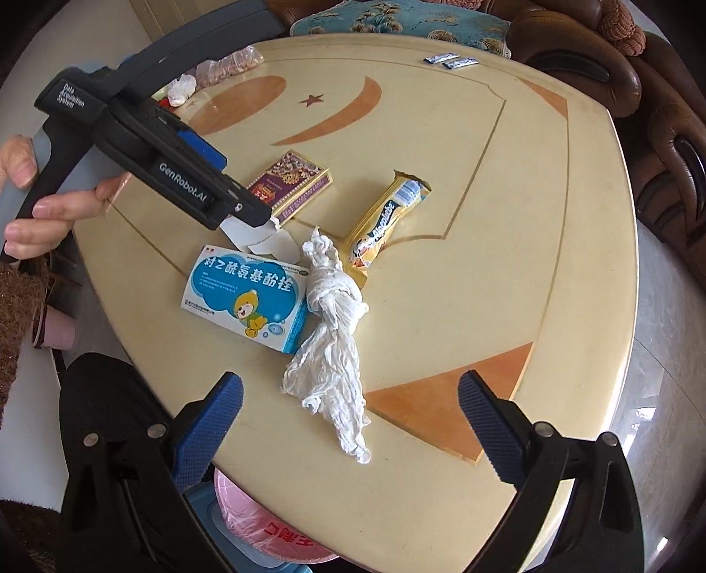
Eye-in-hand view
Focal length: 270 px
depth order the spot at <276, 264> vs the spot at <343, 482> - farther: the spot at <276, 264>
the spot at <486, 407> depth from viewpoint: 3.3 inches
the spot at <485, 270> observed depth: 7.6 inches
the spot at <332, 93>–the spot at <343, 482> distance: 17.9 inches
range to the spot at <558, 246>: 7.4 inches
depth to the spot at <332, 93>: 12.3 inches
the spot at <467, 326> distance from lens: 7.2 inches
